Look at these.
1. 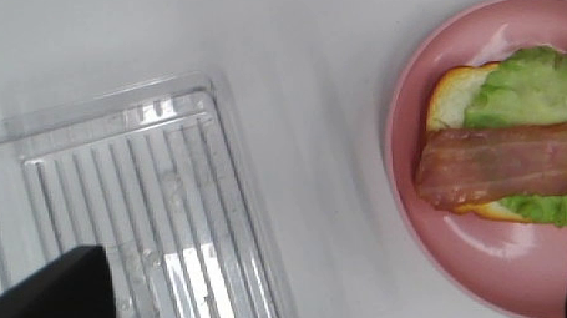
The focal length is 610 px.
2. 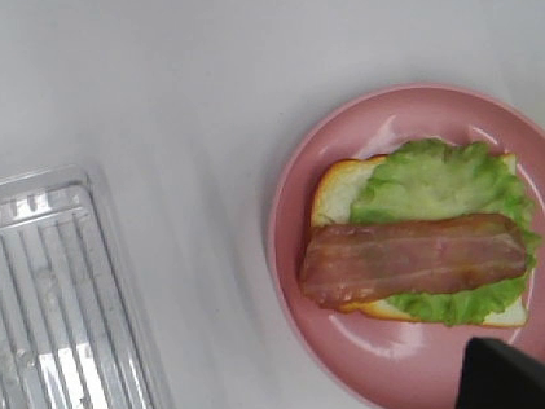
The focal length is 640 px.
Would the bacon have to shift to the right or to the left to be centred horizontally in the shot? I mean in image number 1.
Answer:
left
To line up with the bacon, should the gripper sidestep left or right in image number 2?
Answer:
right
